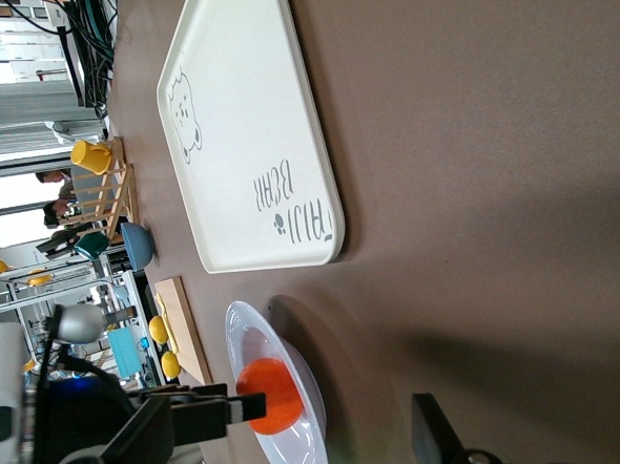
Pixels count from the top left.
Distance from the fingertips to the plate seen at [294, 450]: 31.1 cm.
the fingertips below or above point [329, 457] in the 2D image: Above.
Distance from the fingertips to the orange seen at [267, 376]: 24.2 cm.
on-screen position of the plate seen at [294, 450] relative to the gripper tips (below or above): Below.
